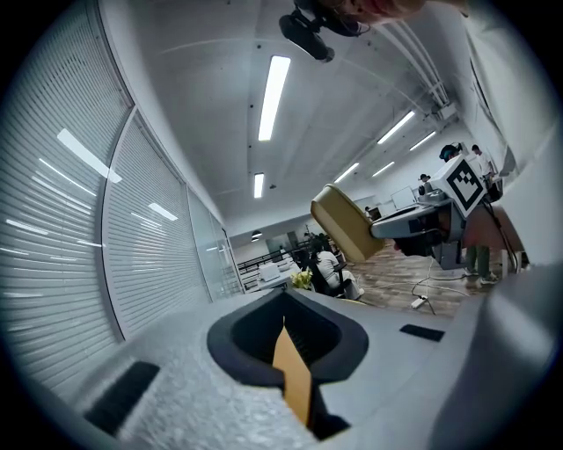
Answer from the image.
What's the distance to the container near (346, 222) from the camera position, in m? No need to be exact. Roughly 0.21 m
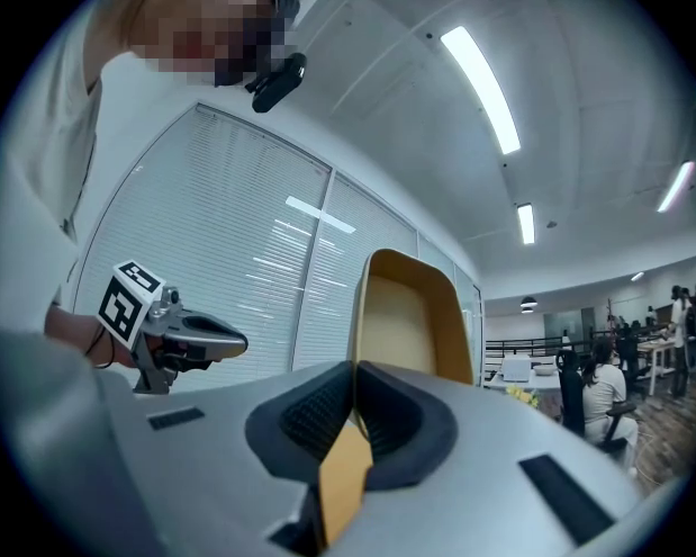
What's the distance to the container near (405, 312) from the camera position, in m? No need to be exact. Roughly 0.17 m
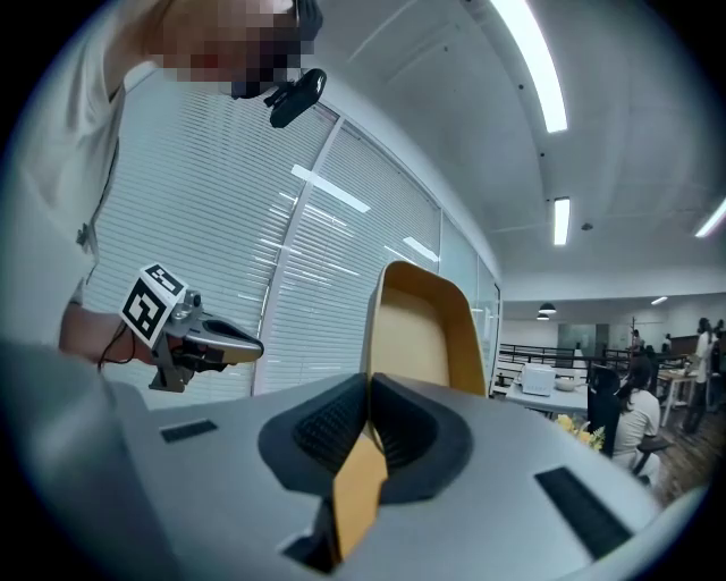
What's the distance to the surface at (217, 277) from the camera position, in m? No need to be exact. Roughly 0.47 m
